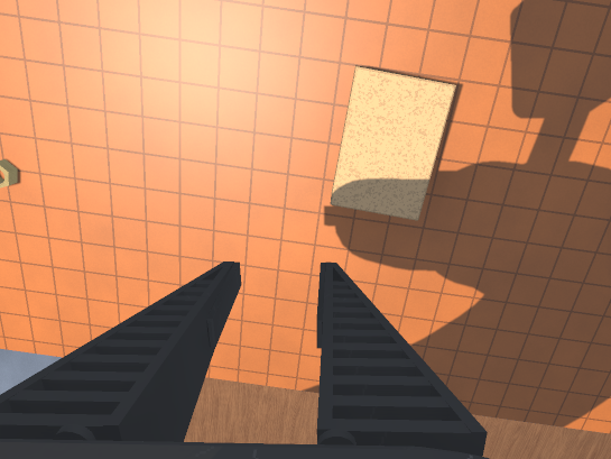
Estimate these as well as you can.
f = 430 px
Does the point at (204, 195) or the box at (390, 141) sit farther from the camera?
The point at (204, 195), it's more distant.

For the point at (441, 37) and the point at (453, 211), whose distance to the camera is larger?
I think the point at (453, 211).

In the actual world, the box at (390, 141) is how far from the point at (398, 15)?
My estimate is 5.6cm.

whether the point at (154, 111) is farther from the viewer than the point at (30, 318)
no

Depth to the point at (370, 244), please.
Close to 23.0cm.

